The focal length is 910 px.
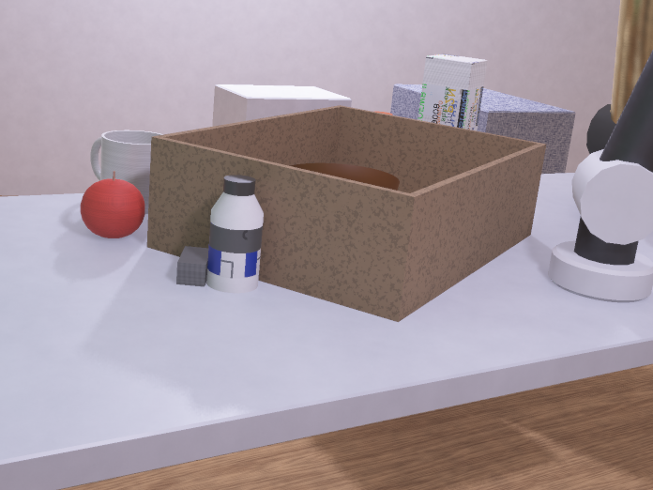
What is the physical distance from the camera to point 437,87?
1244 mm

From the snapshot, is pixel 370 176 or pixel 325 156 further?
pixel 325 156

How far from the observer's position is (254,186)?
0.86 metres

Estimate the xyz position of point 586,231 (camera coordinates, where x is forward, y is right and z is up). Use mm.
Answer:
(968, 279, 15)

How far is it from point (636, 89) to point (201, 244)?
0.48 meters

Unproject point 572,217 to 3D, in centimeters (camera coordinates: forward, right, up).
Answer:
(128.7, 35.1, 3.9)

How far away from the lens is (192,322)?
0.79 metres

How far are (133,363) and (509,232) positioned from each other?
0.54m

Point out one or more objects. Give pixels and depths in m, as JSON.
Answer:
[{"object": "bottle", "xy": [235, 237], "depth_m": 0.852}, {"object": "block", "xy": [192, 267], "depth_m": 0.871}]

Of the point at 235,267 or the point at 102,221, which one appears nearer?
the point at 235,267

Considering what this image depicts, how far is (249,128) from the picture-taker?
1075 millimetres

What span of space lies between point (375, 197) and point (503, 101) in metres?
1.97

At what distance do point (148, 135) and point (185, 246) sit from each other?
0.889 feet

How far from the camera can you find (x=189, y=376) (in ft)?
2.27

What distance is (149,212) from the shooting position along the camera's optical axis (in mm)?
962

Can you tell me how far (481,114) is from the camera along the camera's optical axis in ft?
8.19

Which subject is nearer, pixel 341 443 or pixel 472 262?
pixel 472 262

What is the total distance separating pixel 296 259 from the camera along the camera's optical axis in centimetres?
88.0
